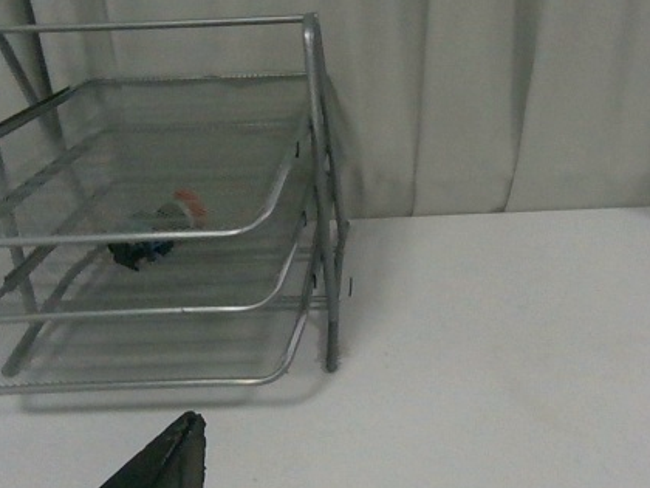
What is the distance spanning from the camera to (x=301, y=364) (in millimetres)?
514

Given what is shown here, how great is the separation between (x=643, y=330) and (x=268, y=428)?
1.092 ft

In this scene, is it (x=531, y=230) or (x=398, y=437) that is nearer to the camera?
(x=398, y=437)

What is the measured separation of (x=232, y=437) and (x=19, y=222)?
0.927ft

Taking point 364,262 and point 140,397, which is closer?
point 140,397

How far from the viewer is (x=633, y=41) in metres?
0.608

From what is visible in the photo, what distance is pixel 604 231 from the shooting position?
0.667 m

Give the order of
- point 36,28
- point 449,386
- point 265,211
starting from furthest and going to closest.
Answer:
point 36,28 → point 449,386 → point 265,211

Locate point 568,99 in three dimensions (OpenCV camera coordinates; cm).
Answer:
(26.3, -15.5, 65.1)

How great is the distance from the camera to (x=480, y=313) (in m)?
0.557

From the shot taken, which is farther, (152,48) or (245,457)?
(152,48)

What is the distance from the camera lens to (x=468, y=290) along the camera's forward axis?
590 millimetres

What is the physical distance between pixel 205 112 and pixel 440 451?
1.431 ft

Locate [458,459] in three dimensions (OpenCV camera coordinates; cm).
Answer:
(9.2, 14.9, 41.1)

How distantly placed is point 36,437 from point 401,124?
454mm

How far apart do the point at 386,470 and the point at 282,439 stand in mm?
81

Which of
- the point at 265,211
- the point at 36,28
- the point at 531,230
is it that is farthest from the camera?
the point at 531,230

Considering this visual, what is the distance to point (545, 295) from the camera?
22.56 inches

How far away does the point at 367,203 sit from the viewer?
0.727 m

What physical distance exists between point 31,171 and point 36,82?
127 mm

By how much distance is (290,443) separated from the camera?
0.439 m

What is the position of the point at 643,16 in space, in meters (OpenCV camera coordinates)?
(0.315, -0.226, 0.593)

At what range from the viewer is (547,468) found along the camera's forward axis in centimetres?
39.7
